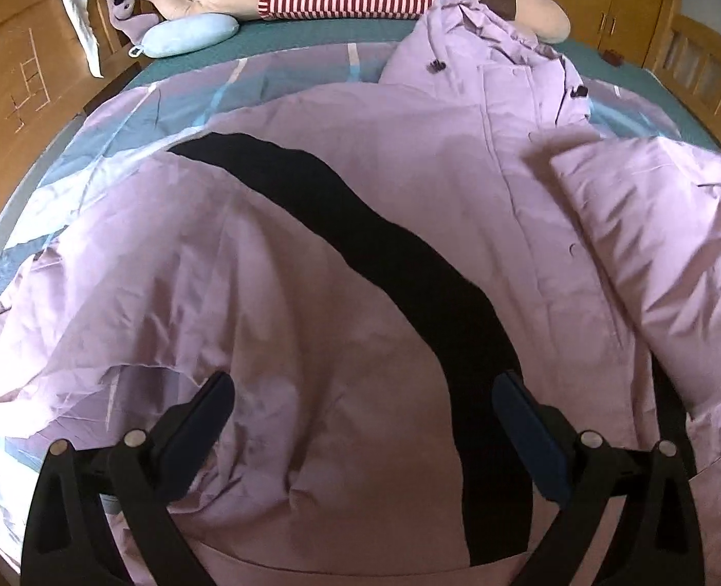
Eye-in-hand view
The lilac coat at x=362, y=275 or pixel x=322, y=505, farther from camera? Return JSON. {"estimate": "lilac coat at x=362, y=275"}
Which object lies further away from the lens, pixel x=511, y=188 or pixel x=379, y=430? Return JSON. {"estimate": "pixel x=511, y=188"}
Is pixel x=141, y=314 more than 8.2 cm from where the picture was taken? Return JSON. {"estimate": true}
